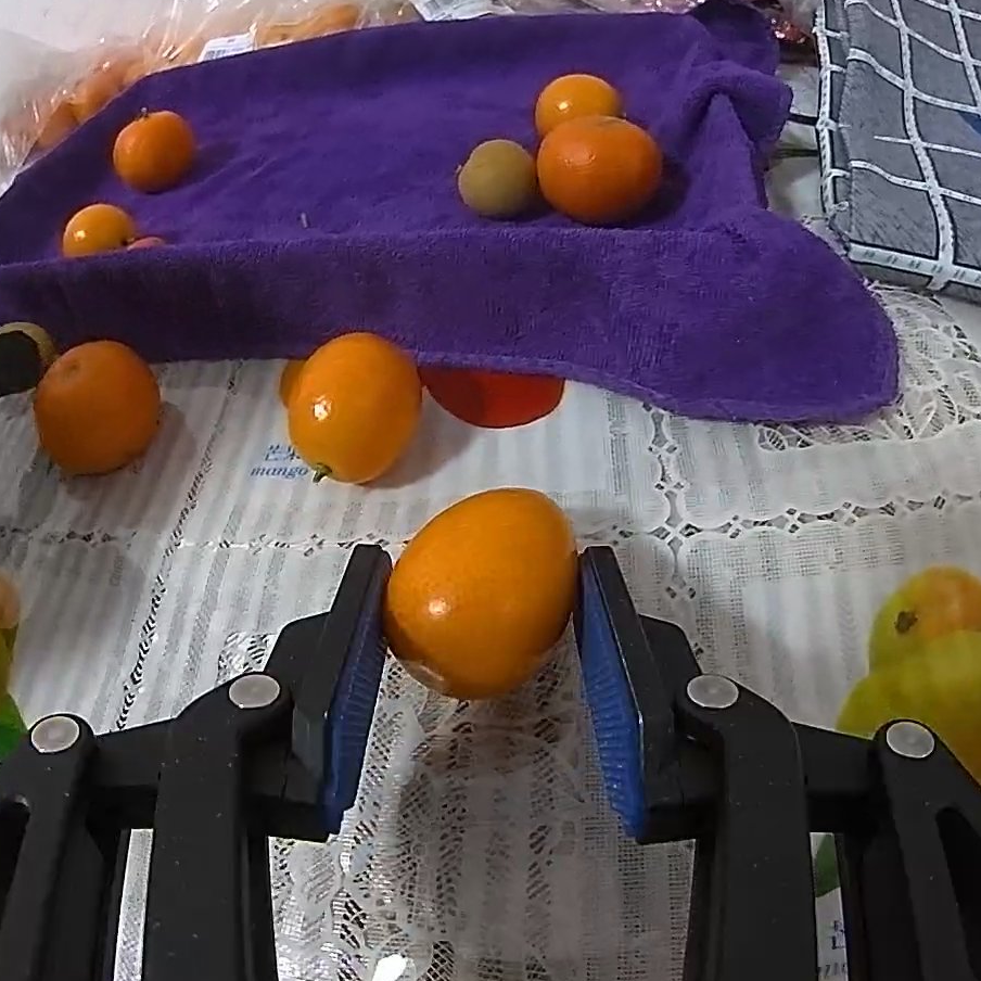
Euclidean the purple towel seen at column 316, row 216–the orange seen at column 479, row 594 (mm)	188
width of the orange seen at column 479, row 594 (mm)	29
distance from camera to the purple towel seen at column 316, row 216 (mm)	245
